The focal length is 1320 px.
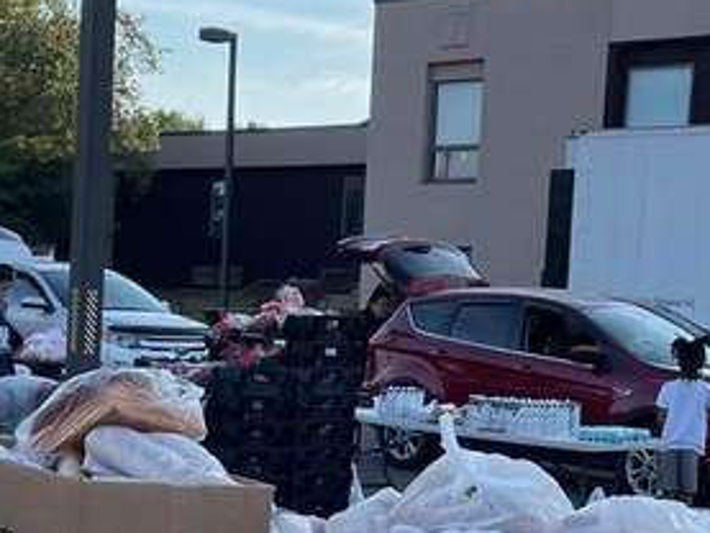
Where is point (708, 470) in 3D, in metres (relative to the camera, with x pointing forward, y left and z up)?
(9.58, -2.52, -1.46)

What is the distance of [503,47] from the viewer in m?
22.5

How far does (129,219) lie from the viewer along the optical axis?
35655 mm

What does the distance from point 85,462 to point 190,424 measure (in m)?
0.33

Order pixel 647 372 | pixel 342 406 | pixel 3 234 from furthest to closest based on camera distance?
pixel 3 234, pixel 647 372, pixel 342 406

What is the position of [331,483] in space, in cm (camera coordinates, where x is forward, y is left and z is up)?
(801, 14, -131)

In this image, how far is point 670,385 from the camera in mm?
8033

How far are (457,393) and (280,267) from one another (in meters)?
21.7

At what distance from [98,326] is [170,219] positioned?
29752mm

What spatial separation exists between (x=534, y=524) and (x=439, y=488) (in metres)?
0.28

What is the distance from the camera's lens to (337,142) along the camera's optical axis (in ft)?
102

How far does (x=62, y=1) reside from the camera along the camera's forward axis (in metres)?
35.5

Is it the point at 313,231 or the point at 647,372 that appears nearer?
the point at 647,372

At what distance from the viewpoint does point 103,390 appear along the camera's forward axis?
3365mm

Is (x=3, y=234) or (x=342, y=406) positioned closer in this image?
(x=342, y=406)

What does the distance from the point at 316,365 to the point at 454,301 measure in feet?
11.7

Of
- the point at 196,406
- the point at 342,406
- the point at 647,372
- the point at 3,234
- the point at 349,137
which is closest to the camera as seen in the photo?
the point at 196,406

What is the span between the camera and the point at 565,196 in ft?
59.5

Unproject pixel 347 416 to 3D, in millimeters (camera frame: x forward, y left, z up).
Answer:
(7936, 49, -902)

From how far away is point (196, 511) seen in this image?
3099 mm

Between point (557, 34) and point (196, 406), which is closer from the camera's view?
point (196, 406)

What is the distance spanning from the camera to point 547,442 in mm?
8245

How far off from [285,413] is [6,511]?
182 inches
